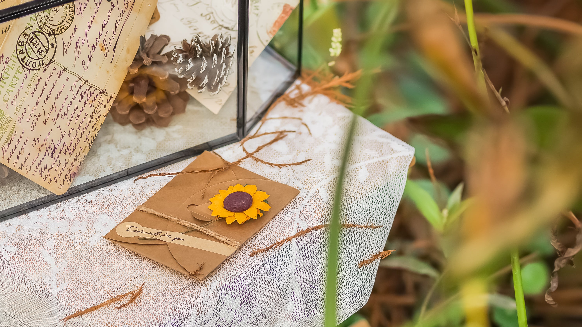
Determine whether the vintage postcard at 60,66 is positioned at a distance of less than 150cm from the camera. Yes.
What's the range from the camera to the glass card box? Roughly 75.3cm.
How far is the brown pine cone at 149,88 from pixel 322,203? Roughly 12.3cm.
